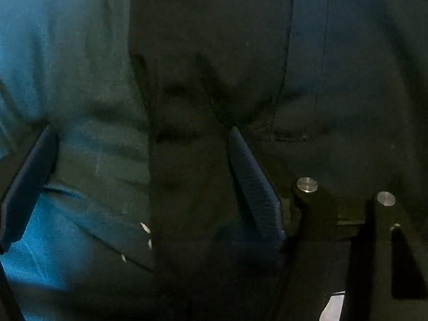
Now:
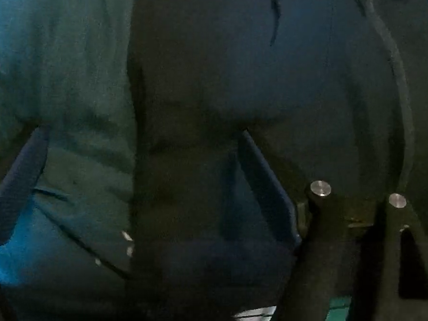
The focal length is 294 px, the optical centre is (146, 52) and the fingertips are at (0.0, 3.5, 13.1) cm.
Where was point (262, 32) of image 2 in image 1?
out of view
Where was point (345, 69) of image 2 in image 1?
[385, 16]
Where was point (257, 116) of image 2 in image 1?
[280, 84]
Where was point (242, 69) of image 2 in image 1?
[257, 35]
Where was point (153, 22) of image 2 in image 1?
[154, 3]
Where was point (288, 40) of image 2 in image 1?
out of view
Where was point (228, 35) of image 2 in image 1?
[237, 0]
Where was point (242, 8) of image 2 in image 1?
out of view
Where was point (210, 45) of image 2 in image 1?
[218, 15]
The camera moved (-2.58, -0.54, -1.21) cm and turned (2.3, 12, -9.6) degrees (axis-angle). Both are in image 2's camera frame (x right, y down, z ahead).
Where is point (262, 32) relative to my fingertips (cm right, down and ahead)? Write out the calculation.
Match in image 1: out of view, so can't triangulate
Estimated depth: about 17.1 cm
Right of the camera: about 7.1 cm
Down from the camera: about -1.3 cm
From the fingertips = (right, down, depth) - fingertips = (7.1, -1.3, 17.1) - (0.0, 3.5, 13.1) = (7.1, -4.8, 4.0) cm
Between the fingers? no
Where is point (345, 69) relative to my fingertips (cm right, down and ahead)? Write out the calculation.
Match in image 1: (385, 16)
Lens distortion: too large to triangulate
Estimated depth: about 18.2 cm
Right of the camera: about 14.8 cm
Down from the camera: about 1.3 cm
From the fingertips = (right, down, depth) - fingertips = (14.8, 1.3, 18.2) - (0.0, 3.5, 13.1) = (14.8, -2.2, 5.1) cm
Between the fingers? no
